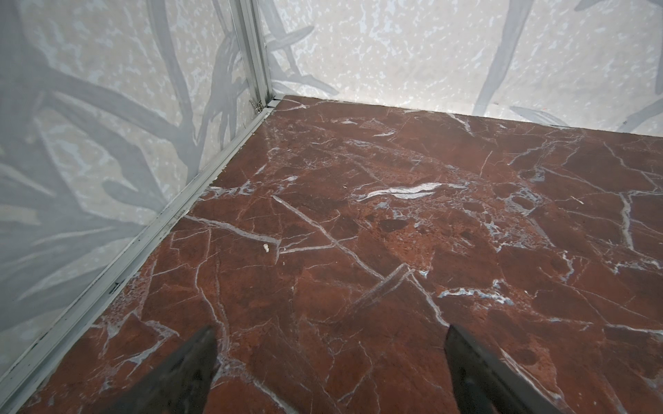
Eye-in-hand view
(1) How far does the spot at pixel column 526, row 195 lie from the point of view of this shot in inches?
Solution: Approx. 10 inches.
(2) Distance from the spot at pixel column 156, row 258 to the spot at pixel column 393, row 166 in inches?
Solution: Approx. 10 inches.
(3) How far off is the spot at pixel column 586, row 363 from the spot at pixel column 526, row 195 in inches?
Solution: Approx. 6 inches.
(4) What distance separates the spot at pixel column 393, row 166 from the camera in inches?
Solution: Approx. 11 inches.
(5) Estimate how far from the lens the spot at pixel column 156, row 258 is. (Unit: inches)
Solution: Approx. 8 inches.
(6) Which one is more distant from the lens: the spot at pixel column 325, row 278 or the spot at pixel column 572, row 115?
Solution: The spot at pixel column 572, row 115.
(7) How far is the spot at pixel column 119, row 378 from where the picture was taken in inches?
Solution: Approx. 6 inches.
